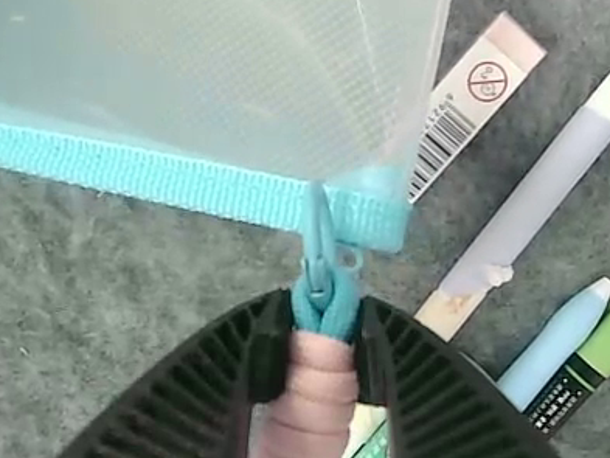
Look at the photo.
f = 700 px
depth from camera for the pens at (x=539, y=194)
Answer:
That's 7.3 inches.
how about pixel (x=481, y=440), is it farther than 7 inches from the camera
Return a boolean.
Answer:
false
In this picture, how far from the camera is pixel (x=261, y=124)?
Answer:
About 7.1 inches from the camera.
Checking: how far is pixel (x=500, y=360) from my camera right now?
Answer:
The camera is 8.1 inches from pixel (x=500, y=360).
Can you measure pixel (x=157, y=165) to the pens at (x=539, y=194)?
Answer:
About 3.9 inches, straight-line.
